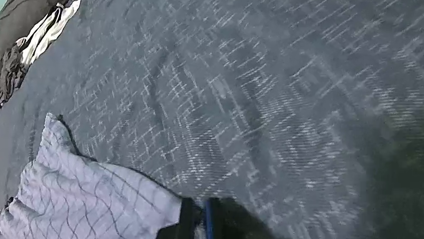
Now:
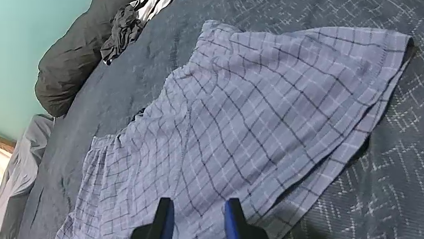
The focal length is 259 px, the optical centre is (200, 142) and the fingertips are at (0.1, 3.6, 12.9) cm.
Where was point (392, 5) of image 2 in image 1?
[185, 154]
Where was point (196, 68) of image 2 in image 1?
[37, 174]
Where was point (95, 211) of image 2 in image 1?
out of view
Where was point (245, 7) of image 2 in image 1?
[79, 100]
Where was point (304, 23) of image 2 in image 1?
[112, 147]
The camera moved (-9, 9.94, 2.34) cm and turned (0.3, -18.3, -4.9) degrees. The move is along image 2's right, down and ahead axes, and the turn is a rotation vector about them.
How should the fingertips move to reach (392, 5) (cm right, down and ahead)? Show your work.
Match in image 1: (185, 154)
Lens distortion: too large to triangulate
Depth: about 12.0 cm
Right of the camera: about 13.0 cm
Down from the camera: about -9.3 cm
Offset = (right, down, depth) - fingertips = (13.0, -9.3, 12.0) - (0.1, 3.6, 12.9) = (12.9, -12.9, -0.9) cm
If I closed now, would that point be between the fingertips? no
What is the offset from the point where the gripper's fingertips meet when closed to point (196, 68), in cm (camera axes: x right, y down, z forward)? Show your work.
Match in image 1: (37, 174)
Lens distortion: large, but it has little effect on this depth
With the camera's turn undone = (37, 174) rotated by (-0.3, 18.3, 4.9) degrees = (134, 162)
Parallax in y = 162 - 68 = 94 px
Pixels from centre = 162 - 142 = 20 px
Depth = (focal length * move down - pixels from centre * move ahead) / parallax = (259 * 9.94 - 20 * 2.34) / 94 = (2574.46 - 46.8) / 94 = 2527.66 / 94 = 26.9 cm
Right of the camera: about -0.5 cm
Down from the camera: about -7.9 cm
Offset = (right, down, depth) - fingertips = (-0.5, -7.9, 26.9) - (0.1, 3.6, 12.9) = (-0.6, -11.5, 14.0) cm
If I closed now, would that point be between the fingertips? no
